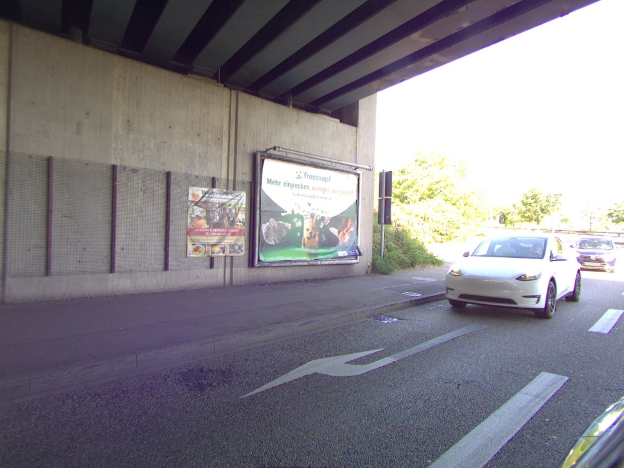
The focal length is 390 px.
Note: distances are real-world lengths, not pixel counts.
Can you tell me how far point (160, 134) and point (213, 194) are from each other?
1.64m

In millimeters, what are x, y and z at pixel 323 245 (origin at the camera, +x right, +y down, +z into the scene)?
(312, 316, 10906)

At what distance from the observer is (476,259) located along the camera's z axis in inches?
337

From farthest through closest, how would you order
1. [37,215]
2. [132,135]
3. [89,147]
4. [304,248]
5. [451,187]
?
[451,187], [304,248], [132,135], [89,147], [37,215]

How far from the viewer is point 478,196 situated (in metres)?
60.9

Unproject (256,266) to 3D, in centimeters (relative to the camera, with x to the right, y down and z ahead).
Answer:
(-139, 77, 949)

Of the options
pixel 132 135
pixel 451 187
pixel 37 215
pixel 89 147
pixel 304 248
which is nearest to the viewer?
pixel 37 215

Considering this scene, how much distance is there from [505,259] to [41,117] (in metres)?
9.11

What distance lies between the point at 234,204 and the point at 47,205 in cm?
374

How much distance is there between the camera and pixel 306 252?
10.5 metres

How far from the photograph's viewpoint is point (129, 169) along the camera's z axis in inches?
291

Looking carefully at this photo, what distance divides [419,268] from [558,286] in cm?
651

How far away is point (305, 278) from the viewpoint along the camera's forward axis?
415 inches

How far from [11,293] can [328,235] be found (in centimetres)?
733

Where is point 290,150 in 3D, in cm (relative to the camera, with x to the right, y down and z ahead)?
(-53, -194, 932)

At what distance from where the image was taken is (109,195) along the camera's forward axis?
717 centimetres

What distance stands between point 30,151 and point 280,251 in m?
5.61

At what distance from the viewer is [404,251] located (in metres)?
16.4

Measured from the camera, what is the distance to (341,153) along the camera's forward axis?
37.8ft

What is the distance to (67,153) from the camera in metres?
6.68

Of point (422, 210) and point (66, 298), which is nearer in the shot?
point (66, 298)

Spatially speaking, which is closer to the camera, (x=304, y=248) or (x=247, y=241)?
(x=247, y=241)

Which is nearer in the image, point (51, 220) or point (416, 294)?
point (51, 220)
